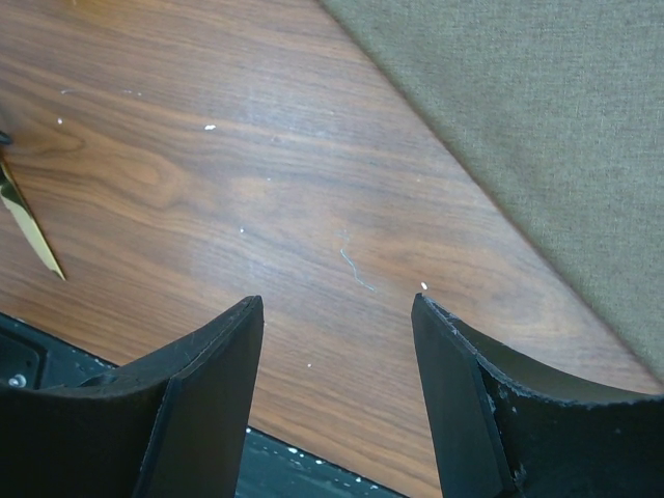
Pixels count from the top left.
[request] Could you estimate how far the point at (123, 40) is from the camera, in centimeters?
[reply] 34.5 cm.
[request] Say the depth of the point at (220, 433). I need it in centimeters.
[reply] 9.7 cm.
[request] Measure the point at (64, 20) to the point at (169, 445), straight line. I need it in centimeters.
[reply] 43.1 cm.
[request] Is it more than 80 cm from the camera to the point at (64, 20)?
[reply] No.
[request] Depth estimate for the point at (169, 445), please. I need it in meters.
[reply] 0.069 m.
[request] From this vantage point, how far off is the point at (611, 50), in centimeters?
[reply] 26.5 cm.
